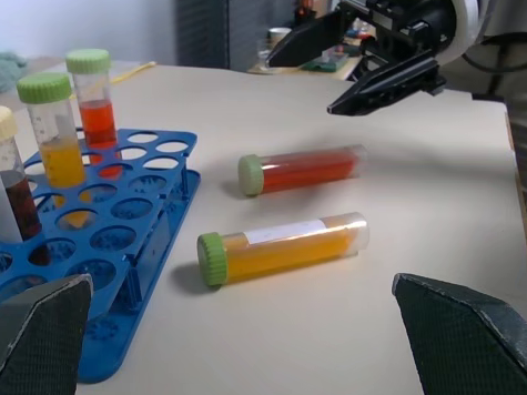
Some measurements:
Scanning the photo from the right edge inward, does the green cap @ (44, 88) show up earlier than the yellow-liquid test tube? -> no
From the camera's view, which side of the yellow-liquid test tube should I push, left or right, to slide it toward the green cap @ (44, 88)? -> right
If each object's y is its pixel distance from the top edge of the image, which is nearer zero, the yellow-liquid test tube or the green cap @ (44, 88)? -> the green cap
